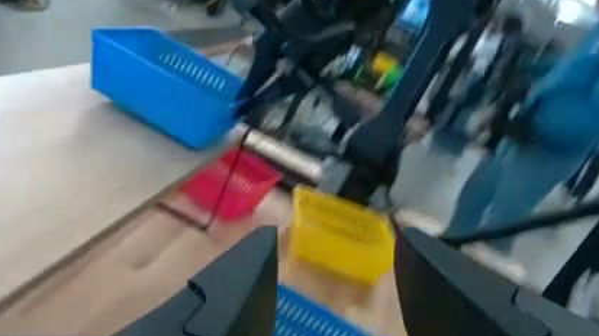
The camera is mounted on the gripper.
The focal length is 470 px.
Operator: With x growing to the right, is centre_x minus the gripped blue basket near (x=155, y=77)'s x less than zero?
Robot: no
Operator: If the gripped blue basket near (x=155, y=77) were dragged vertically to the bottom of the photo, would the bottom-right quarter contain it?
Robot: no
